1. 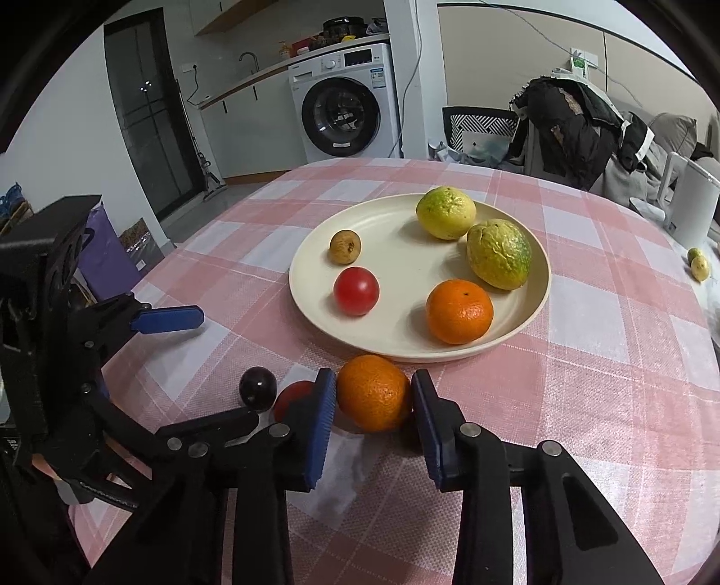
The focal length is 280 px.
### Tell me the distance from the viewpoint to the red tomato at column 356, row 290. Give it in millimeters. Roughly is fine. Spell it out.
one hundred seventy-two millimetres

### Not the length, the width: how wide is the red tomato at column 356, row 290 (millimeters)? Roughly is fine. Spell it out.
thirty-one millimetres

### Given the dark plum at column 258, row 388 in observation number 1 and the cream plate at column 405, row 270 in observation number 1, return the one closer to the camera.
the dark plum

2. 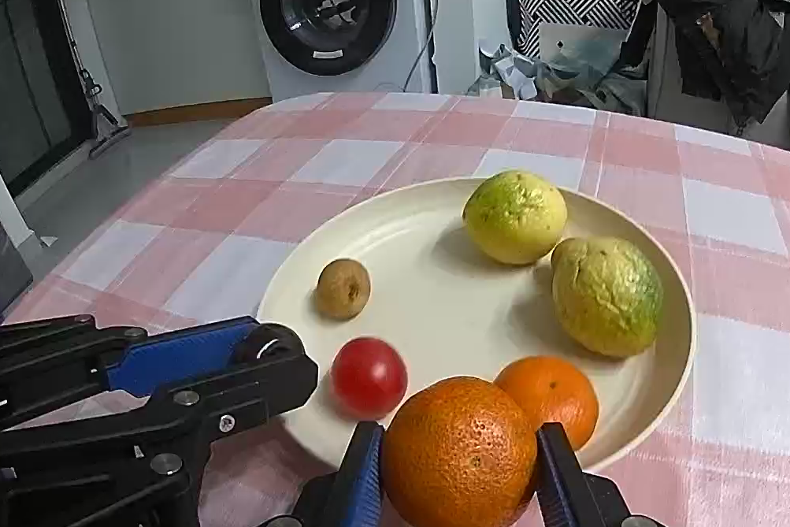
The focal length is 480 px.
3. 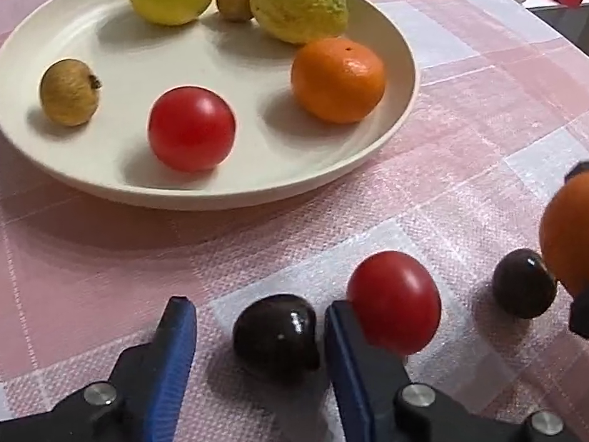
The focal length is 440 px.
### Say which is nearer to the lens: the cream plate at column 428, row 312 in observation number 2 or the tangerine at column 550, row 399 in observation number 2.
the tangerine

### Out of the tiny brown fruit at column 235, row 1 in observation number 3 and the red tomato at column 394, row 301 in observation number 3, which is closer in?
the red tomato

